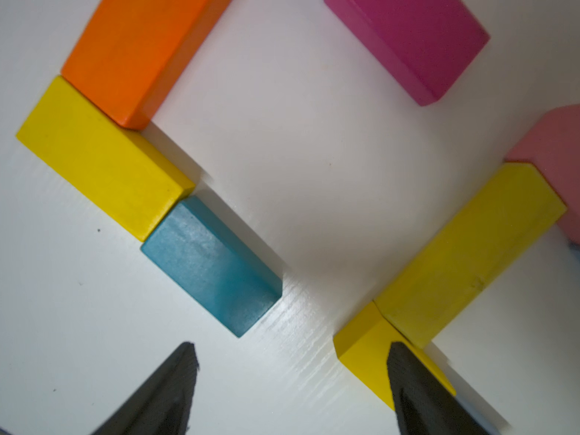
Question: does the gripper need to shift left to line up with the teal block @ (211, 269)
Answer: yes

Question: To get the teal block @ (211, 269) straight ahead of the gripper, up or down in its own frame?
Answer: up

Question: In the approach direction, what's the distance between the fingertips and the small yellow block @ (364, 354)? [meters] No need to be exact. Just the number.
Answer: 0.02

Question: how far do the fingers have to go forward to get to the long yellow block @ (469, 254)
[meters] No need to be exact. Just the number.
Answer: 0.03

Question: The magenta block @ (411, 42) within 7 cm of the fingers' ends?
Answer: no

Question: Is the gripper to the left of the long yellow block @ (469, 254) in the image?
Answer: yes

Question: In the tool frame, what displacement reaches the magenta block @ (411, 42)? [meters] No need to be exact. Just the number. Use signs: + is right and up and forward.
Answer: [0.05, 0.10, 0.05]

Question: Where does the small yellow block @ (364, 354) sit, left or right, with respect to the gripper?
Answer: right

